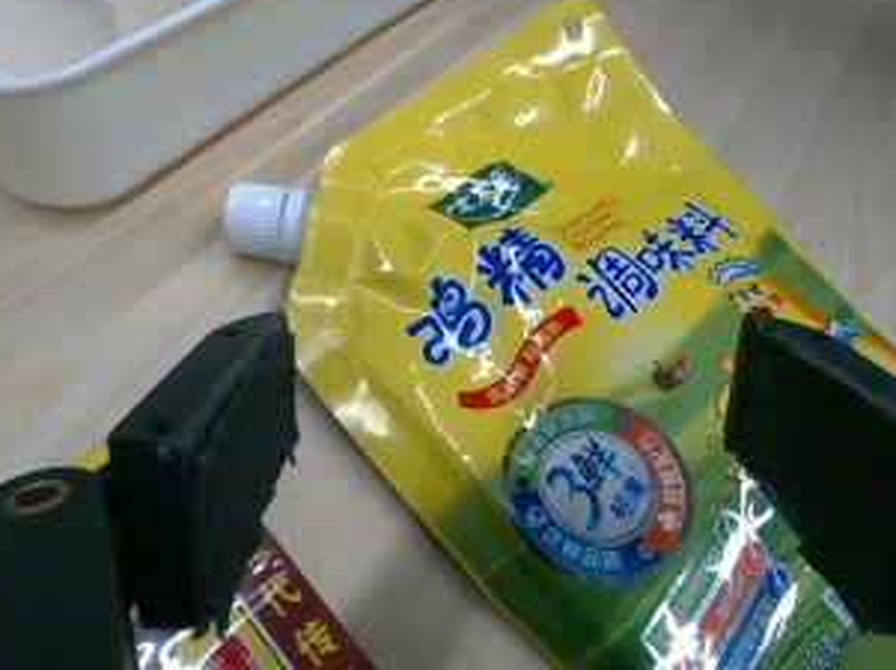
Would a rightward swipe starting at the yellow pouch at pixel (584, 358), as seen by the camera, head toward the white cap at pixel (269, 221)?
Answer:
No.
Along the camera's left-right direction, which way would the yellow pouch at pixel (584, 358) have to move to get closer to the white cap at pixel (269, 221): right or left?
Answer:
Left.
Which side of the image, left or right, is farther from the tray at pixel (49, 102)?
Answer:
Right.
